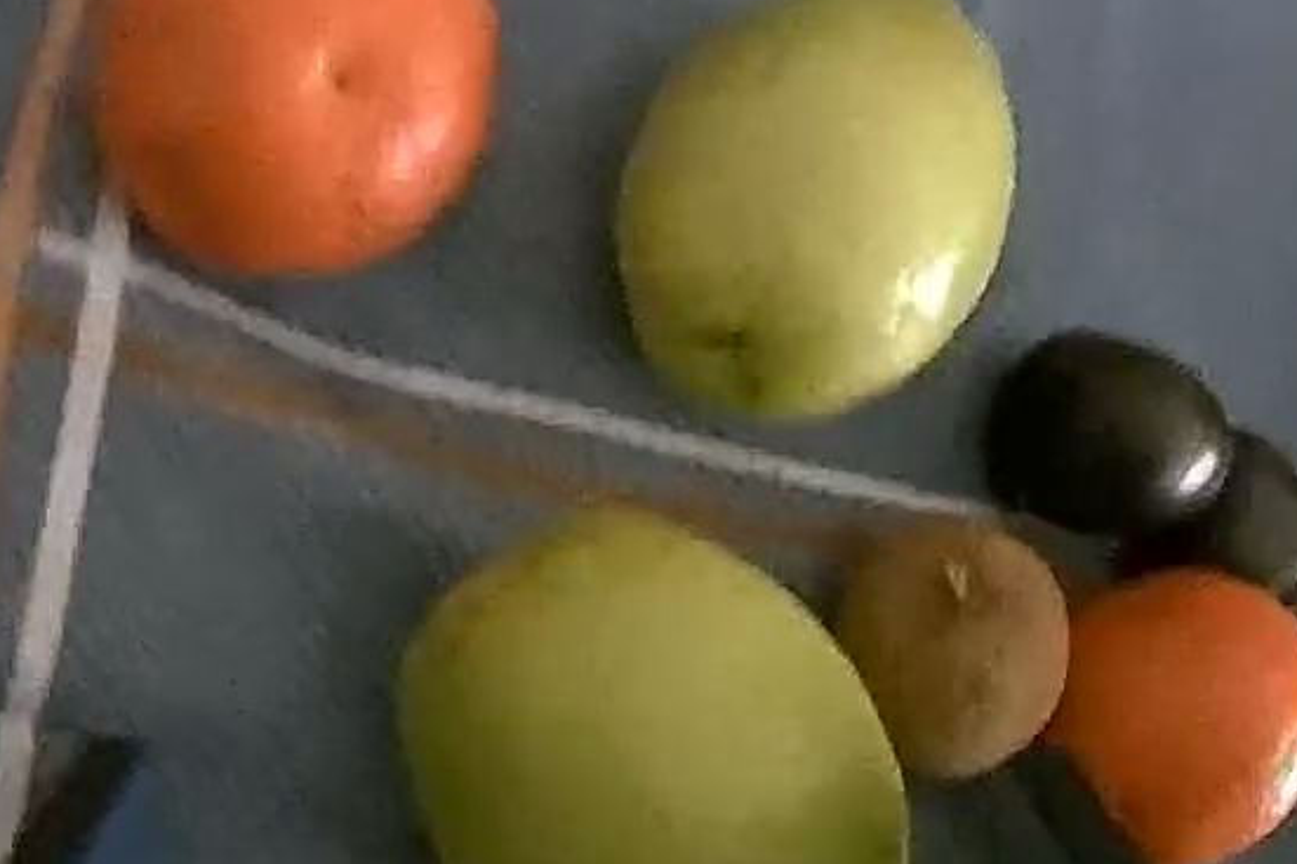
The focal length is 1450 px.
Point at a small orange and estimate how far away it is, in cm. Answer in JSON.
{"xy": [297, 64], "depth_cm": 11.6}
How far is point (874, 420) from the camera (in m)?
0.162
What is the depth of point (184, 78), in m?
0.116
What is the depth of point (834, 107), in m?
0.131
